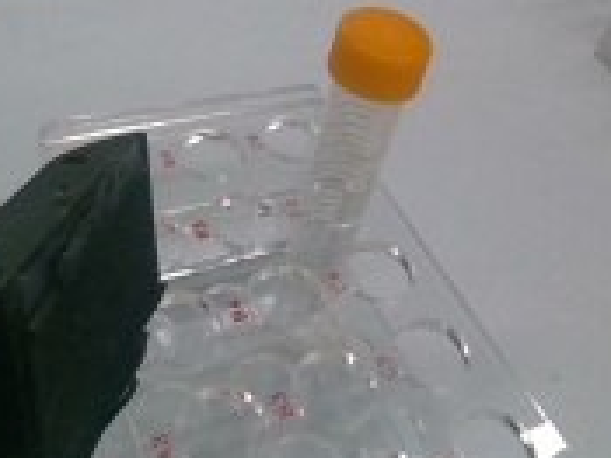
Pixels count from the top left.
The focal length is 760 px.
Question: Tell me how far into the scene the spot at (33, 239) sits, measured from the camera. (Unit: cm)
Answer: Estimated at 7.3 centimeters.

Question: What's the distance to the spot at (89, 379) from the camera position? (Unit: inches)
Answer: 3.1 inches or so.

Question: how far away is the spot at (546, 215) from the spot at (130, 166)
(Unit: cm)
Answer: About 25.0 centimeters, straight-line.

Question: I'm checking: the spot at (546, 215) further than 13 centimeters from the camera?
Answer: Yes.

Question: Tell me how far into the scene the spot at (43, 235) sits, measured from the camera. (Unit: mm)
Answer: About 73 millimeters from the camera.

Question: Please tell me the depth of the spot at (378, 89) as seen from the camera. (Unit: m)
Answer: About 0.155 meters from the camera.

